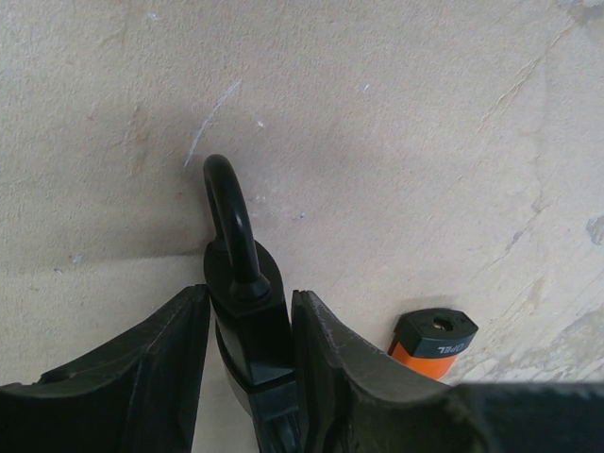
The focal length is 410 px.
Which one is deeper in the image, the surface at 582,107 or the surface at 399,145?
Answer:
The surface at 582,107.
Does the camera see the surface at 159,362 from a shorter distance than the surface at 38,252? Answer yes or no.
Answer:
Yes.
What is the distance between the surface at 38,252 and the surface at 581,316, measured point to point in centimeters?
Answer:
About 38.9 cm.
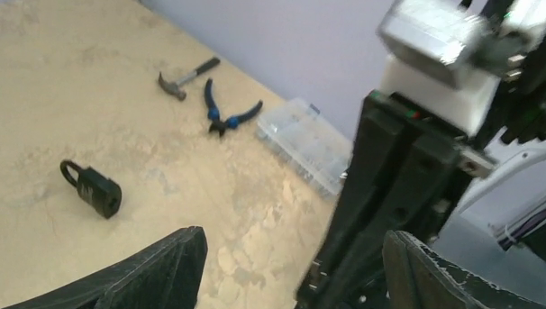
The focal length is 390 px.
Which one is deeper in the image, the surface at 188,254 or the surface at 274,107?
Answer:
The surface at 274,107.
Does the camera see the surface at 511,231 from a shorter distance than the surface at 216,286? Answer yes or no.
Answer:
No.
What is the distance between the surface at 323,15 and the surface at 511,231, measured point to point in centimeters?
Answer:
About 59.3 cm.
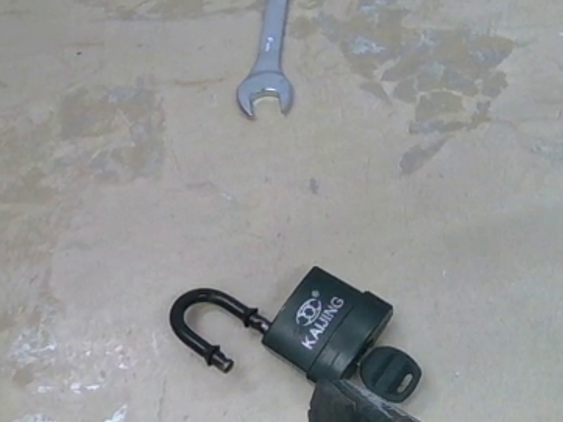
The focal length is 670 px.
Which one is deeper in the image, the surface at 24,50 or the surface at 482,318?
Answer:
The surface at 24,50.
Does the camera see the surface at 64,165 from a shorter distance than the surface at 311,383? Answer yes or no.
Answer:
No.
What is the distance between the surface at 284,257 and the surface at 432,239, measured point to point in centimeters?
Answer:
About 8.5 cm.
